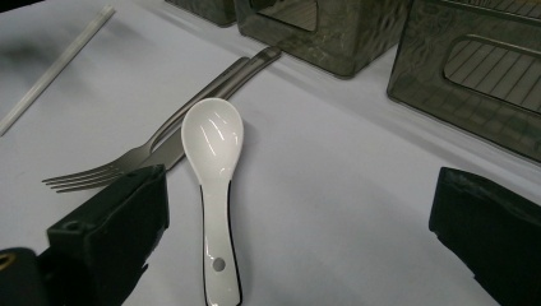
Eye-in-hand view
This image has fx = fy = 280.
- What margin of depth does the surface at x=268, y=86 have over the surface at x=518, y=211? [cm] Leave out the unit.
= 17.8
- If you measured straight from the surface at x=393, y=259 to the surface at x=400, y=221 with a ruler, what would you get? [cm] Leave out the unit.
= 2.2
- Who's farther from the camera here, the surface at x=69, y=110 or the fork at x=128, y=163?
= surface at x=69, y=110
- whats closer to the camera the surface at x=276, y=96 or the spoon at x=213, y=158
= spoon at x=213, y=158
